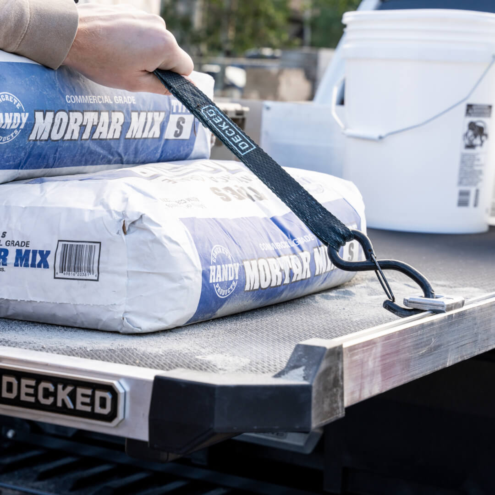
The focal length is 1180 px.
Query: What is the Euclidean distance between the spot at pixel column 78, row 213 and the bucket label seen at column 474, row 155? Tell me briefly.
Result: Roughly 0.85 m.
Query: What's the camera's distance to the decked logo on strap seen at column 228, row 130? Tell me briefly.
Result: Depth: 1.28 m.
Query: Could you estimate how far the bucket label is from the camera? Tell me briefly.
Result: About 1.84 m from the camera.
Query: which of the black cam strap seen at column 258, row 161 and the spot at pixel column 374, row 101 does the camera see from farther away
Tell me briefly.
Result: Looks like the spot at pixel column 374, row 101.
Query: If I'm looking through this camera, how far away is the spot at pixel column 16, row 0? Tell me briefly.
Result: About 1.23 m from the camera.
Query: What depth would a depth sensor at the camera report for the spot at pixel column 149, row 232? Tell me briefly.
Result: 1.16 m, roughly.
